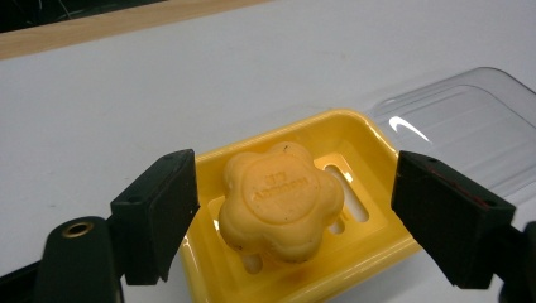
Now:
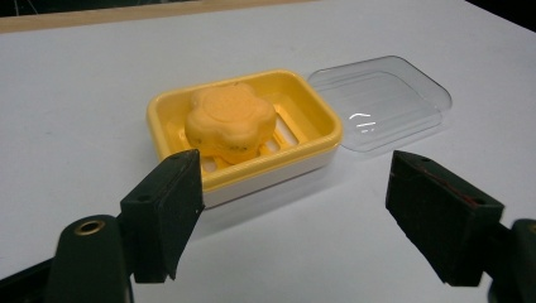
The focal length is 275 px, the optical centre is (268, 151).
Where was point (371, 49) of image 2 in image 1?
[445, 50]
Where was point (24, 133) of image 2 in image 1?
[24, 206]
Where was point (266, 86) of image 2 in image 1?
[320, 133]
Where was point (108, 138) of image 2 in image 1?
hidden
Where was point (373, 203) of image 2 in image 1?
out of view
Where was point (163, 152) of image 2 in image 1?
[191, 271]
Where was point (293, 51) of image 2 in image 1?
[345, 59]
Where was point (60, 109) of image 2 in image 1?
[64, 167]
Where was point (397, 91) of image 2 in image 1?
[490, 115]
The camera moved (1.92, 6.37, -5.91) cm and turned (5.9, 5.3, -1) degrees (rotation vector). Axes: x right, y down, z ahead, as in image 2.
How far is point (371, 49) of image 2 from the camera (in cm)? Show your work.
Same point in image 1: (445, 50)
Lens distortion: small
Corrected for the turn = (445, 50) rotated by (-5.9, -5.3, 1) degrees = (408, 88)
Disparity in y = 88 − 49 = 39 px
Pixels from centre = 88 − 151 = -63 px
Depth = (focal length × move down − pixels from centre × move ahead) / disparity = (275 × 6.37 − (-63) × (-5.91)) / 39 = (1751.75 − 372.33) / 39 = 1379.42 / 39 = 35.4 cm
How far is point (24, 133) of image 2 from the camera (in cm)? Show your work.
Same point in image 1: (24, 206)
Lens distortion: small
Corrected for the turn = (24, 206) rotated by (-5.9, -5.3, 1) degrees = (-35, 238)
Disparity in y = 238 − 133 = 105 px
Pixels from centre = 238 − 151 = 87 px
Depth = (focal length × move down − pixels from centre × move ahead) / disparity = (275 × 6.37 − 87 × (-5.91)) / 105 = (1751.75 − (-514.17)) / 105 = 2265.92 / 105 = 21.6 cm
